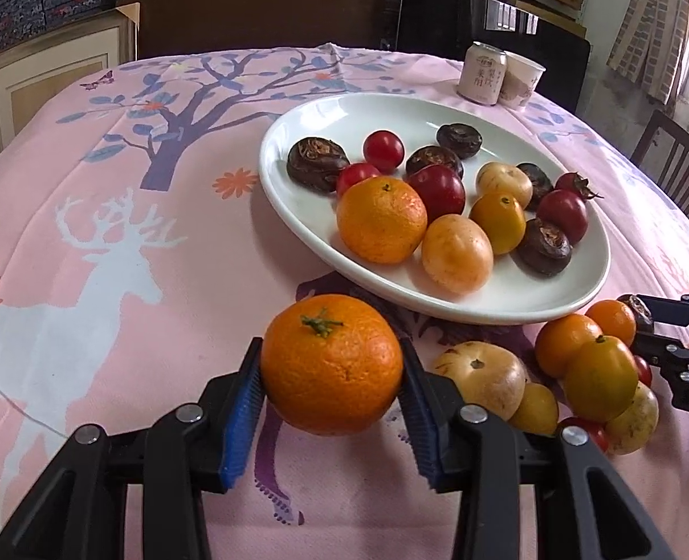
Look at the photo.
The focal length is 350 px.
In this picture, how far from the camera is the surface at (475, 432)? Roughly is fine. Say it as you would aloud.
seven centimetres

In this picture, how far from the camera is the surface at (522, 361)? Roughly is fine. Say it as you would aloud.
seventeen centimetres

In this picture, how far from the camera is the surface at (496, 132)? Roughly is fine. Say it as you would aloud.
thirty centimetres

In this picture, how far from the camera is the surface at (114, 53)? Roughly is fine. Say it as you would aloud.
seventy-four centimetres

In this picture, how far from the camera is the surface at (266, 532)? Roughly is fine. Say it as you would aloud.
ten centimetres

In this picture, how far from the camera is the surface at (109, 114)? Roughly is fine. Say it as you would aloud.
thirty centimetres

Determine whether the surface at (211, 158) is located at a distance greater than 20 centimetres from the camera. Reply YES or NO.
YES

